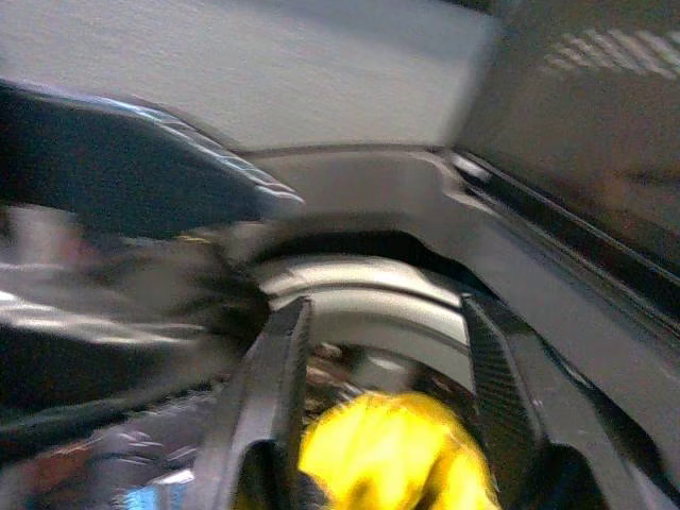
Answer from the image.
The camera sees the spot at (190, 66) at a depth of 461 mm.
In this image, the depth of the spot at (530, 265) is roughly 379 mm.
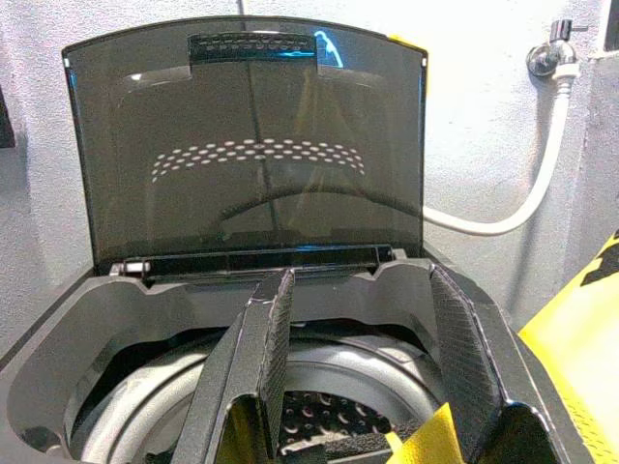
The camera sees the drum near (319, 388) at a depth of 610 mm.
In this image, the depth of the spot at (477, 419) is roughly 74 mm.
